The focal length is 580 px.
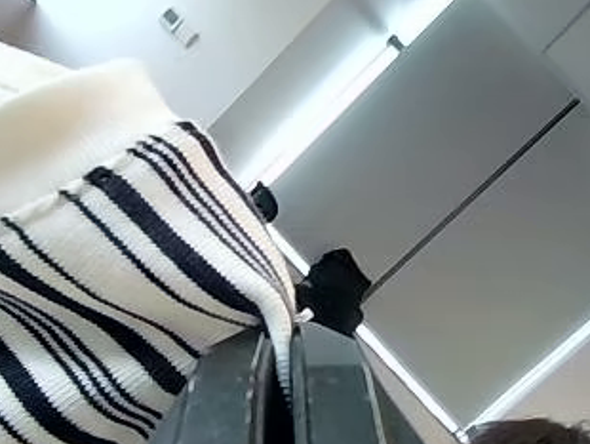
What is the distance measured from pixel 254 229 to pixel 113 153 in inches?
0.96

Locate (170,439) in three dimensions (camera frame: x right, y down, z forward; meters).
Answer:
(-0.015, 0.025, 0.065)

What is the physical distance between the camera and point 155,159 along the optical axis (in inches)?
3.44

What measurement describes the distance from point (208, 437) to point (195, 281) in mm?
28

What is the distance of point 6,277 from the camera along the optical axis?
0.289 ft

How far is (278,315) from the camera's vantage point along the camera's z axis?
0.088 m

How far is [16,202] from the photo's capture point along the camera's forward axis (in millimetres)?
89

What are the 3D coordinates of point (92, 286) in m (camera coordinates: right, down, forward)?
(-0.031, 0.010, 0.087)

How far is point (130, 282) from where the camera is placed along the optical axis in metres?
0.087

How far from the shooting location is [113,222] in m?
0.085

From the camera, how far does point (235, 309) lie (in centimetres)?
8.8

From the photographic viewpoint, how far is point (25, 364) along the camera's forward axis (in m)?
0.092

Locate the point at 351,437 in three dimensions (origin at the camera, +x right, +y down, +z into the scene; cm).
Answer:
(0.6, 2.4, 6.3)

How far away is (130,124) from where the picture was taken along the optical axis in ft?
0.308
